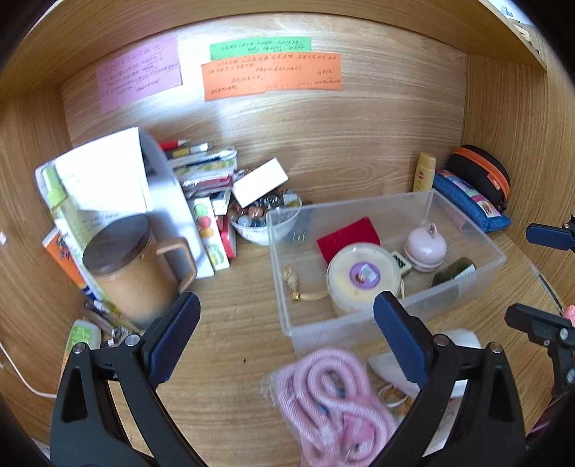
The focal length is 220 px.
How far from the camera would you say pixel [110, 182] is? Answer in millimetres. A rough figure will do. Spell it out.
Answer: One hundred forty-four millimetres
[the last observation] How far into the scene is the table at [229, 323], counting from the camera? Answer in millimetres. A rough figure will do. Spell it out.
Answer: Two hundred twenty-eight millimetres
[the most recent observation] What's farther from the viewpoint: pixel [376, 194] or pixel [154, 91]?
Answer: Pixel [376, 194]
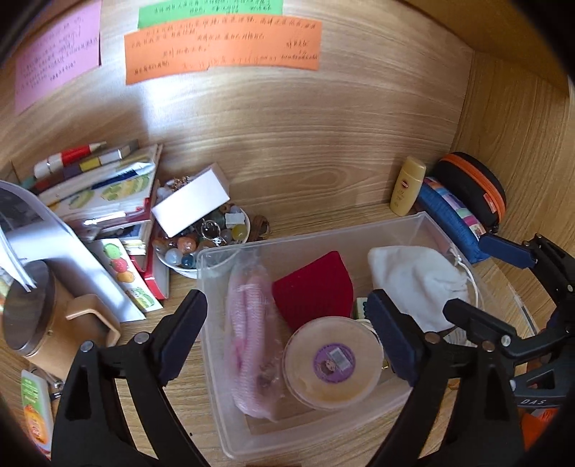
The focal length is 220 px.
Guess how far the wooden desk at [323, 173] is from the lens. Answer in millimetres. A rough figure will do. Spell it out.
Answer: Two hundred ninety-nine millimetres
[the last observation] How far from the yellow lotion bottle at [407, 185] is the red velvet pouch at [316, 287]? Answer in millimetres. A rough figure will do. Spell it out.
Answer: Two hundred thirty-five millimetres
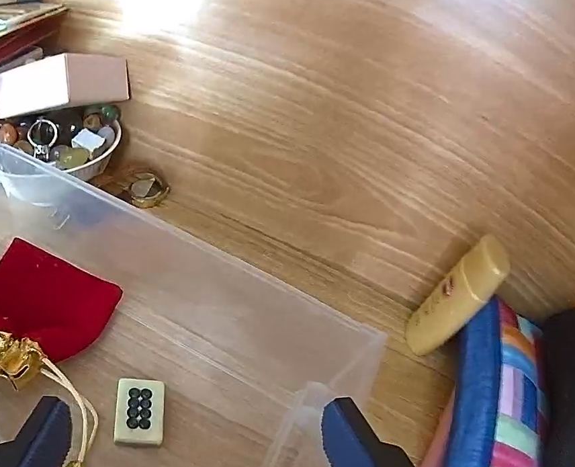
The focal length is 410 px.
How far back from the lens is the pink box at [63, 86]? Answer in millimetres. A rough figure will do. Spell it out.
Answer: Two hundred twenty millimetres
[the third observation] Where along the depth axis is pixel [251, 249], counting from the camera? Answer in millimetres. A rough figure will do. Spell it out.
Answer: Three hundred twenty-four millimetres
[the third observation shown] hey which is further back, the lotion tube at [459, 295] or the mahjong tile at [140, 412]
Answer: The lotion tube
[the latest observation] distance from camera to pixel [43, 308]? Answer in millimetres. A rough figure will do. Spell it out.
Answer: Two hundred one millimetres
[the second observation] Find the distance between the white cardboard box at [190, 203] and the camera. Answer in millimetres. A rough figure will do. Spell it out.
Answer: One hundred eighty-four millimetres
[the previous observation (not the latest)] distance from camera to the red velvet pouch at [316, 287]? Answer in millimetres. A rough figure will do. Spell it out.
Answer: Two hundred five millimetres
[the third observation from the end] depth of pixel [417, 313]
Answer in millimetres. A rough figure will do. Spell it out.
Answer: One hundred seventy-five millimetres
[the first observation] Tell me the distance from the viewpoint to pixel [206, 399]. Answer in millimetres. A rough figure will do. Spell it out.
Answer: One hundred fifty-five millimetres
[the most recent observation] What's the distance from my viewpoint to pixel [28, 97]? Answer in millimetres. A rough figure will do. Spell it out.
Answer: Two hundred twenty-eight millimetres
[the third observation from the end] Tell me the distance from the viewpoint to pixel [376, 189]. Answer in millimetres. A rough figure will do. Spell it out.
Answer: Four hundred six millimetres
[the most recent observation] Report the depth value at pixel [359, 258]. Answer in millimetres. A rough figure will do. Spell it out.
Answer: Three hundred twenty-eight millimetres
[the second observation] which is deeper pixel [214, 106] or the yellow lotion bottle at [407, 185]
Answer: The yellow lotion bottle at [407, 185]
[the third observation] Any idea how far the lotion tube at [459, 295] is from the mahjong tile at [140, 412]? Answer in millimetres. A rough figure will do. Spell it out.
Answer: Two hundred ten millimetres
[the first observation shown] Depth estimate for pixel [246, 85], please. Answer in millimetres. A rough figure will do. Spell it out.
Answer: Two hundred sixty-two millimetres
